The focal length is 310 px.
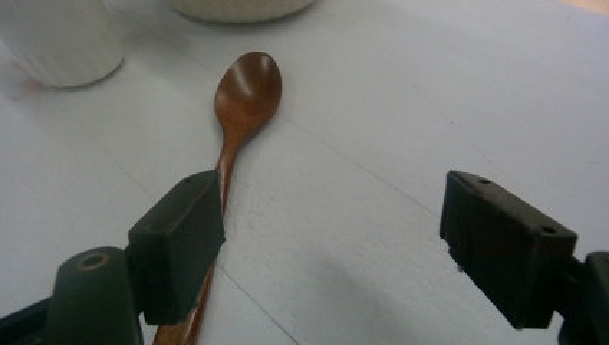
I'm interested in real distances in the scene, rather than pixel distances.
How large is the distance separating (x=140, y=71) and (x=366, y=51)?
0.174m

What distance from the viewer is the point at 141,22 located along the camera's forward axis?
26.8cm

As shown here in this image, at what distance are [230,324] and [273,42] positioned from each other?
0.688ft

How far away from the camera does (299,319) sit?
5.29 inches

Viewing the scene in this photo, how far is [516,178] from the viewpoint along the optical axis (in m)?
0.181

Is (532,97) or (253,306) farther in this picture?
(532,97)

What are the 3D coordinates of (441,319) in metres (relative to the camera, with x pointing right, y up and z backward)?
(0.060, -0.065, -0.136)

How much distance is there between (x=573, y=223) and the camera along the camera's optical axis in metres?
0.165

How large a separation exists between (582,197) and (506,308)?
0.498ft

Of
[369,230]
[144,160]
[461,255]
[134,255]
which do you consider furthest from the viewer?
[144,160]

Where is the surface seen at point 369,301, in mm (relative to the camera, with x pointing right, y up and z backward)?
(30, -58, -140)

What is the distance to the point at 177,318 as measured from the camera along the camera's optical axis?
0.069m

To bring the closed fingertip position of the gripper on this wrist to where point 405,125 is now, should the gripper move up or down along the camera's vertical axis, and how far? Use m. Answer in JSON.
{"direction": "up", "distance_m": 0.037}

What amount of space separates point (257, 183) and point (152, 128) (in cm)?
8.1

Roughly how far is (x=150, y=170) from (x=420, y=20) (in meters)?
0.258

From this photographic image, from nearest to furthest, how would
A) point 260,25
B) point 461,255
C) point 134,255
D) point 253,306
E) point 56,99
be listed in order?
point 134,255 < point 461,255 < point 253,306 < point 56,99 < point 260,25

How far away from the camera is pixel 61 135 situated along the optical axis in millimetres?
192

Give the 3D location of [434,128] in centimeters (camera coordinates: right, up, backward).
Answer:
(8.5, 2.8, -20.2)

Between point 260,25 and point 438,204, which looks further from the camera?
point 260,25

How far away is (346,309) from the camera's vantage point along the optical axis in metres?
0.137

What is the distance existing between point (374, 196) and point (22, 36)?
220 millimetres

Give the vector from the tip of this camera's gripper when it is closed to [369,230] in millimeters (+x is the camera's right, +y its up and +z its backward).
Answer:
(25, -23, -47)

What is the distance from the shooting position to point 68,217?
6.31 inches

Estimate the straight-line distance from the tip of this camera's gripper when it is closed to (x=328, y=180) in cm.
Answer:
6.5

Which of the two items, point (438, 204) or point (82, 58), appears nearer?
point (438, 204)

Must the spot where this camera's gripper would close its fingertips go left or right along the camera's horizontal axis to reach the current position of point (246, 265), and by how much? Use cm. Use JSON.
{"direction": "left", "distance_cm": 3.6}

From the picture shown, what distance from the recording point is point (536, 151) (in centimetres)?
19.4
